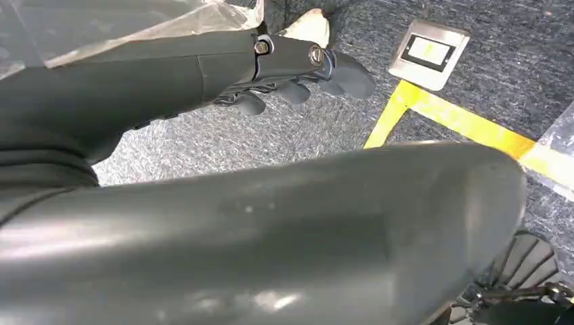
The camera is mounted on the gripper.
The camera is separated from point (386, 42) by 62.8 centimeters.
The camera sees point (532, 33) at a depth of 50.1 centimeters.
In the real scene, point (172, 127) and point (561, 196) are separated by 102.2 centimeters, point to point.
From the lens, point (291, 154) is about 74.9 centimeters away.
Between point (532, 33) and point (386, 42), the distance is 25.2 centimeters.
